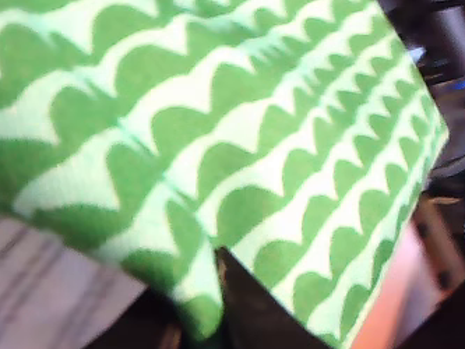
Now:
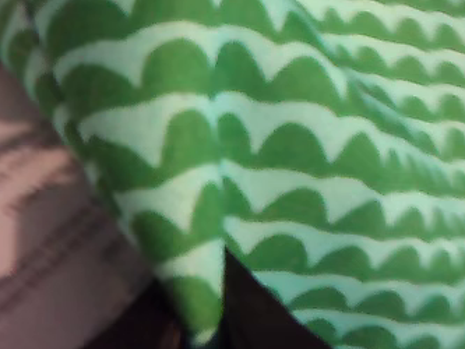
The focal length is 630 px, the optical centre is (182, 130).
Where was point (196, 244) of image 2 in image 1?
moved
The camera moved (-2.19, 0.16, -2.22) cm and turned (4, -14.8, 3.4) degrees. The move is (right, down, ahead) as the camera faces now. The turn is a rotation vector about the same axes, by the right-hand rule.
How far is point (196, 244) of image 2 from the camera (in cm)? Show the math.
In image 1: it moved, so can't triangulate
Depth ~ 10.0 cm
